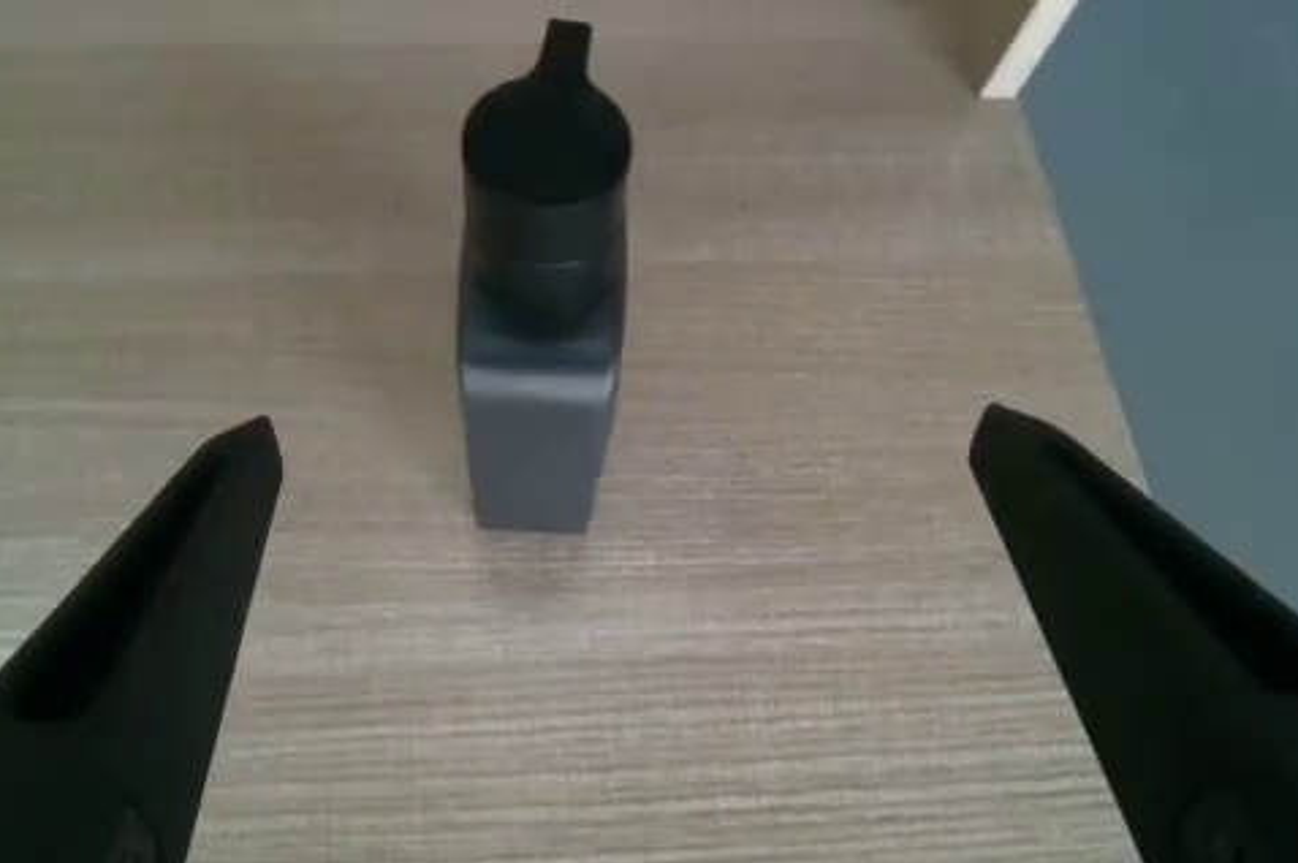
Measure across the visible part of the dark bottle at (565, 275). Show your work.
Real span ≈ 3.4 cm
Edge pixels: (460, 273), (625, 277)
Span in the image = √((625 - 460)² + (277 - 273)²) = 165 px
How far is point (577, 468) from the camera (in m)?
0.22
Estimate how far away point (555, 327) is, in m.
0.18
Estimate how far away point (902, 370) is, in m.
0.29
